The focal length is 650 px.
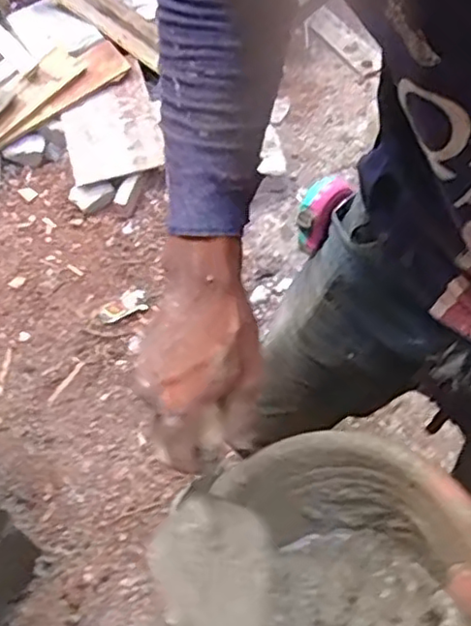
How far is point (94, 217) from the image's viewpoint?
1.61 m

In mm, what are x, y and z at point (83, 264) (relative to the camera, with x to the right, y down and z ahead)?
(-360, -116, 1534)

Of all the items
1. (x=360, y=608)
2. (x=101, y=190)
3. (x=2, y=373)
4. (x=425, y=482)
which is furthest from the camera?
(x=101, y=190)

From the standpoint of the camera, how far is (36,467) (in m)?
1.28

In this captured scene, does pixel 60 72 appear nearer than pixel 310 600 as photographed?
No

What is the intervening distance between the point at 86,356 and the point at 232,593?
100.7cm

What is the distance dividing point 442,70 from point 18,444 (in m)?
1.21

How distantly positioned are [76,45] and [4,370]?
902mm

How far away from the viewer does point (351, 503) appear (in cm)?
58.4

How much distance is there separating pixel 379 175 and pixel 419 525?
0.925 ft

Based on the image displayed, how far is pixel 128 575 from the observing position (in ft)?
3.78

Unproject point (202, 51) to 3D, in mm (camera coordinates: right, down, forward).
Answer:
(-21, -164, 404)

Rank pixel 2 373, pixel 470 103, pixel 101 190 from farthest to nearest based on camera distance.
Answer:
pixel 101 190 > pixel 2 373 > pixel 470 103

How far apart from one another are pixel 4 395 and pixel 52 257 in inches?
13.99

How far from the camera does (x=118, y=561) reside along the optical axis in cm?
116.5

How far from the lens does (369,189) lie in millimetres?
544

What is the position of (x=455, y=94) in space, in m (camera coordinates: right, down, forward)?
(0.099, -0.099, 0.296)

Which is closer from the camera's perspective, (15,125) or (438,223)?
(438,223)

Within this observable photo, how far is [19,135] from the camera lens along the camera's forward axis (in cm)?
164.3

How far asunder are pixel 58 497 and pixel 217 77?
40.61 inches

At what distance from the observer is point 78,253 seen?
5.088 feet

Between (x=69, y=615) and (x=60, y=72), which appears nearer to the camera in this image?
(x=69, y=615)

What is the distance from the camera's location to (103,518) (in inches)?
47.74
